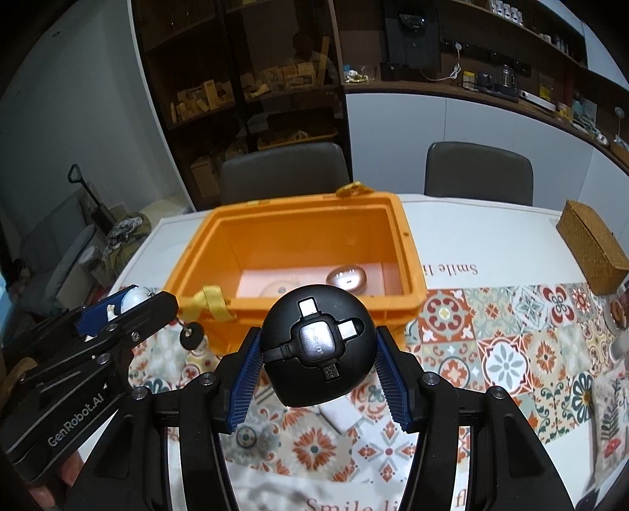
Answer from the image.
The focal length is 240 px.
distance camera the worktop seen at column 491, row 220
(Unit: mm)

About 475 mm from the camera.

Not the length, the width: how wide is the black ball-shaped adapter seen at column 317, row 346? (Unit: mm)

roughly 51 mm

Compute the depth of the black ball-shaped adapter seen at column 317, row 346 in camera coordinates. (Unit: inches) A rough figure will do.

4 in or so.

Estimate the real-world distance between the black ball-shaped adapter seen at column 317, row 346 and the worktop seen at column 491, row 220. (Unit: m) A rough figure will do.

I'd say 0.59 m.

